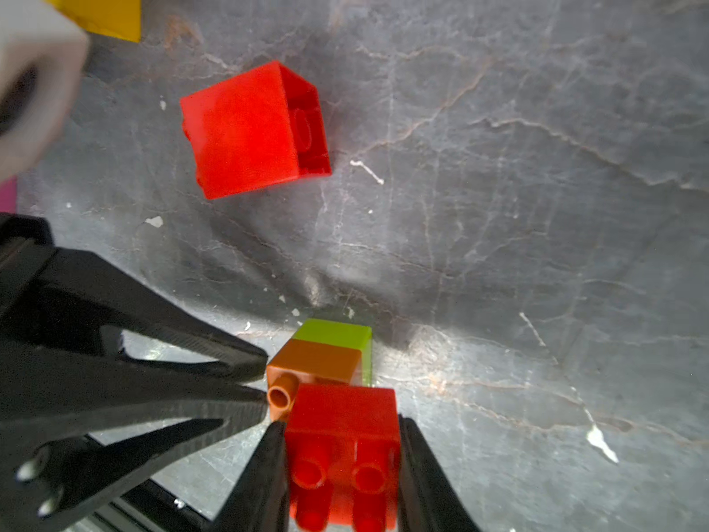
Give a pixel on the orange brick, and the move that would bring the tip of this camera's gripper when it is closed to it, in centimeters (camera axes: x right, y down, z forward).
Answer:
[315,364], offset (-1.1, -1.7, 1.4)

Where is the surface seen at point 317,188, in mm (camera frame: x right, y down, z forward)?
(-16, -30, 124)

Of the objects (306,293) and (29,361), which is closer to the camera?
(29,361)

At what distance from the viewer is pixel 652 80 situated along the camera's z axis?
0.297 feet

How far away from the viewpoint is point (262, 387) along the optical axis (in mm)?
162

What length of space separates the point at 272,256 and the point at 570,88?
124mm

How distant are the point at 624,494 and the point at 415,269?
0.386 ft

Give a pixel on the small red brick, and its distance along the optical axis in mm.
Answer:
[343, 414], 85 mm

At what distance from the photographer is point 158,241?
0.155m

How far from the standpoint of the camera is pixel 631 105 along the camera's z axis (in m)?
0.093

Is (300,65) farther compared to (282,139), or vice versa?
(300,65)

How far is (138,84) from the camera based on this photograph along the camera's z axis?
5.27 inches

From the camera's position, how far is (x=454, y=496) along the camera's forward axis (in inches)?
2.55

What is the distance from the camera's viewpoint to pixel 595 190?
101mm

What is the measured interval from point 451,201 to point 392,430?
0.076 m

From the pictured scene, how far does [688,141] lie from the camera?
9.2 centimetres

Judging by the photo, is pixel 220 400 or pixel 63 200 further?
pixel 63 200

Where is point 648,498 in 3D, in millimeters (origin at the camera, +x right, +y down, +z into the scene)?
(114, 85, 122)

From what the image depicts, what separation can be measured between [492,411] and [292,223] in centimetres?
11.5

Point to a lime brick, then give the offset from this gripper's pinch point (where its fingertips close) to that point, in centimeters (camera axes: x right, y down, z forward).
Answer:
[333,333], offset (-0.5, -2.3, 3.3)
